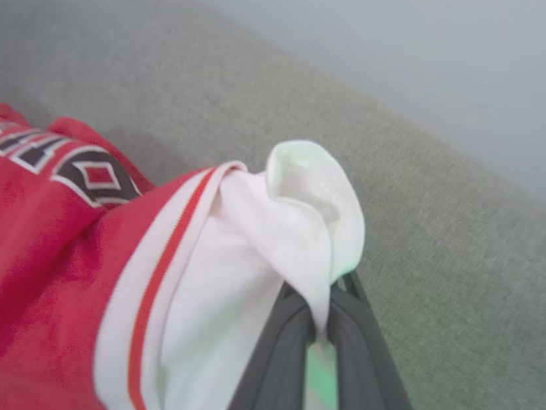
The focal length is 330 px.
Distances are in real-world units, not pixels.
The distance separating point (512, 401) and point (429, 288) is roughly 66 millimeters.
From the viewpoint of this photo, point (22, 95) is 246 millimeters away.
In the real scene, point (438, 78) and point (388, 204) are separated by 220 millimeters, point to point.
